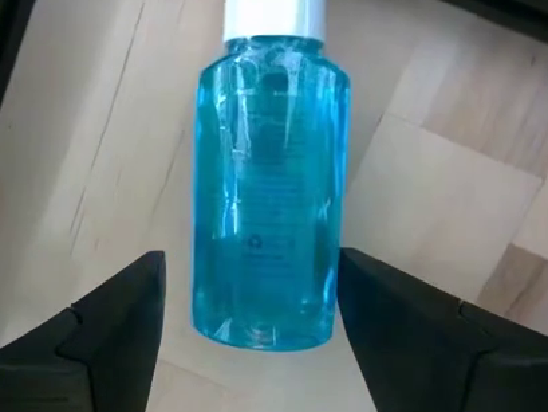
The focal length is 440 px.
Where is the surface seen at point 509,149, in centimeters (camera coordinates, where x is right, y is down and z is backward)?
(5.9, -1.4, -11.7)

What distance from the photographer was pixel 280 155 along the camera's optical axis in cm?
9.2

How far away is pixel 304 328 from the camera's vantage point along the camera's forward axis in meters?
0.098

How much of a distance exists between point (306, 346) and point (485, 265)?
5.5cm

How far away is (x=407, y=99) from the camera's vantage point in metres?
0.115

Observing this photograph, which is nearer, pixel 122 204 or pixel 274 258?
pixel 274 258

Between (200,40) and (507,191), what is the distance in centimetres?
8.7

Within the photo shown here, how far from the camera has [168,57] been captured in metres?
0.110

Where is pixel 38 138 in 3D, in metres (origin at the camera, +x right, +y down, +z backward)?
(-0.065, -0.019, -0.113)

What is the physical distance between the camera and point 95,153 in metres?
0.114

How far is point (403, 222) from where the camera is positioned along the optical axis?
12.0 centimetres

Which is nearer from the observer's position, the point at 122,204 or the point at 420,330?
the point at 420,330

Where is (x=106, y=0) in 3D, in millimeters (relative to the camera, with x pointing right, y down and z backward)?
(-43, -53, -107)

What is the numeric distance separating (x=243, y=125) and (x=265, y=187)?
0.045 feet

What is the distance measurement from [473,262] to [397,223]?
0.073 feet

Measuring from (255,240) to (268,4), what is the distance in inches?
1.93

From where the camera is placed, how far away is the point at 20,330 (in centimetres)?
12.2

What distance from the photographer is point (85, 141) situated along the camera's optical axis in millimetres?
113

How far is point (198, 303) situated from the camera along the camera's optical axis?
100mm

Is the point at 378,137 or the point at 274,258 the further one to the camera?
the point at 378,137

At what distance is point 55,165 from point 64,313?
59 mm
